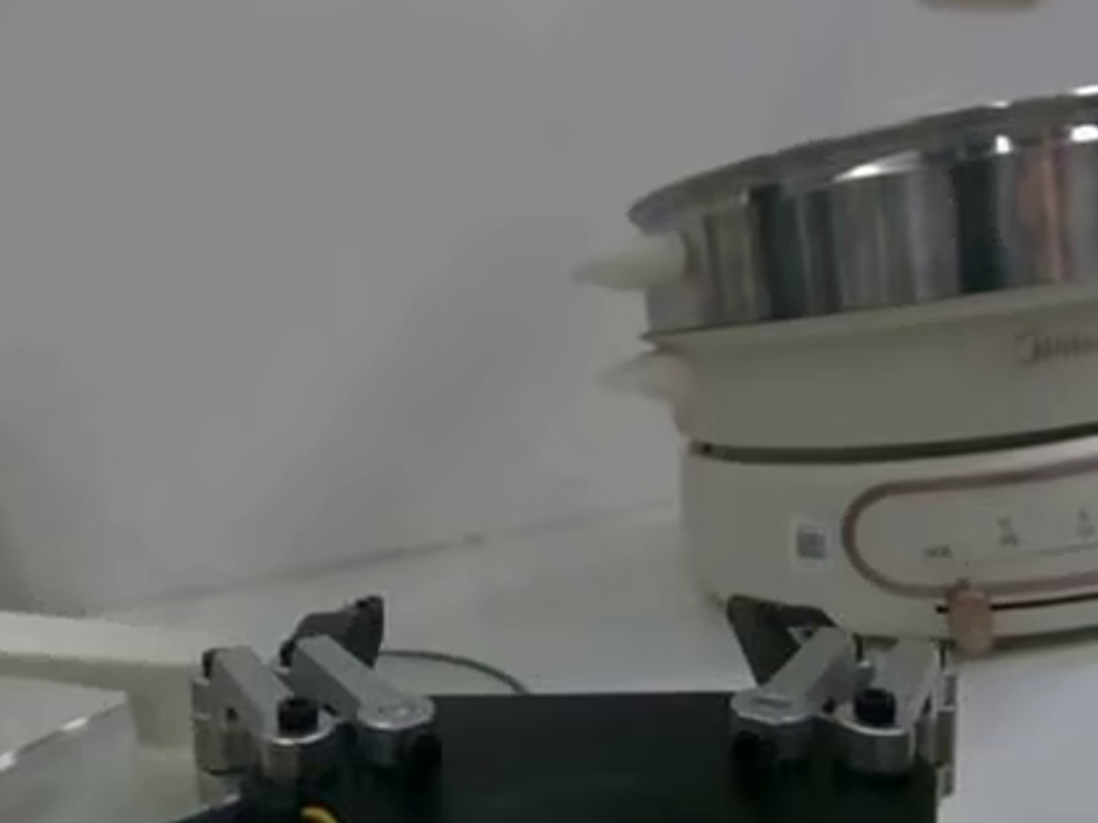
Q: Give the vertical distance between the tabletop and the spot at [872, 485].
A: Its height is 79 millimeters.
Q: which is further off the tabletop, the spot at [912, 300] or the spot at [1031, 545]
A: The spot at [912, 300] is higher.
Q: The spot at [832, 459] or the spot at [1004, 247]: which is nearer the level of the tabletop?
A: The spot at [832, 459] is lower.
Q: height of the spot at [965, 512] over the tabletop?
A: Its height is 66 millimeters.
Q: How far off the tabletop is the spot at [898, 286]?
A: Its height is 161 millimeters.
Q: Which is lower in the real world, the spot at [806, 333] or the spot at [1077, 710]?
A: It's the spot at [1077, 710].
